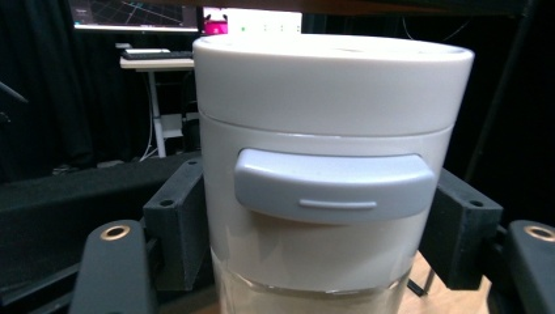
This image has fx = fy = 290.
Q1. Quick one: the surface at [145, 186] or the surface at [135, 155], which is farther out from the camera? Reply in plain English.
A1. I'd go with the surface at [135, 155].

Q2. From this vantage point, how far off is the surface at [162, 136]? No need to be exact. Reply in plain English.
A2. Looks like 5 feet.

Q3. Where along the depth axis is the surface at [45, 24], counting from the camera? No need to be exact. Reply in plain English.
A3. Roughly 5 feet from the viewpoint.

Q4. Length of the straight line joining the surface at [135, 155] and the surface at [45, 24]? No need to be exact. Reply in plain English.
A4. I get 3 feet.

Q5. the depth at the surface at [80, 25]? No need to be exact. Reply in plain English.
A5. It's roughly 5 feet from the lens.

Q6. How distant is the surface at [80, 25] from the surface at [145, 186]? No need to be exact. Reply in plain English.
A6. Around 5 feet.

Q7. The surface at [162, 136] to the surface at [386, 249], how far? No need to be exact. Reply in plain English.
A7. Looks like 6 feet.

